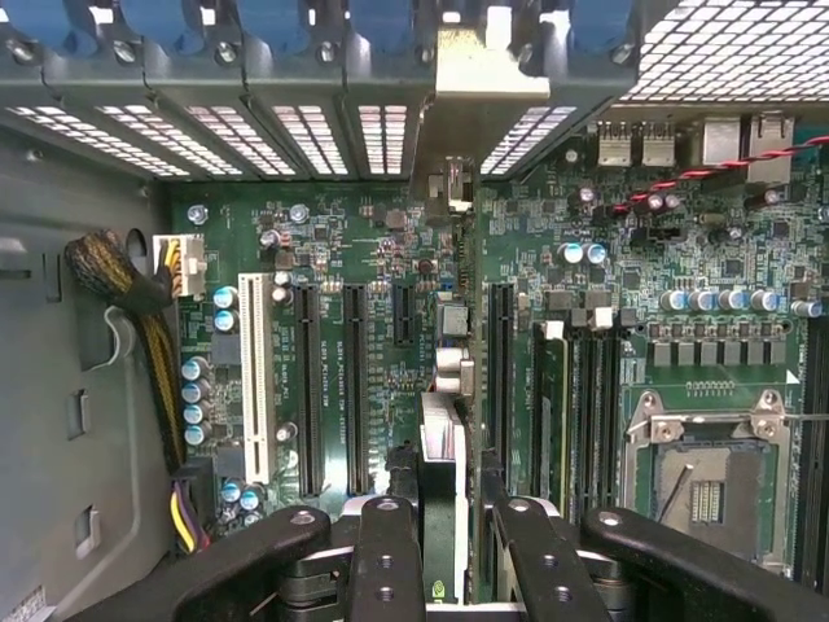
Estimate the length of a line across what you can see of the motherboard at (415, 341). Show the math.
Actual span ~ 27.6 cm
Edges: (179, 328), (805, 363)
Span in the image = sqrt((805 - 179)**2 + (363 - 328)**2) = 627 px
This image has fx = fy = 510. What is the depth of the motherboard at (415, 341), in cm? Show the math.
Distance = focal length * actual span / span in the image = 510 * 27.6 / 627 = 22.4 cm
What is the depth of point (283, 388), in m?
0.217
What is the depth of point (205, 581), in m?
0.080
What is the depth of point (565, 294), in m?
0.216
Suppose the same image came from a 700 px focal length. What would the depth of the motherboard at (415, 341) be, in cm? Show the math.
Distance = focal length * actual span / span in the image = 700 * 27.6 / 627 = 30.8 cm
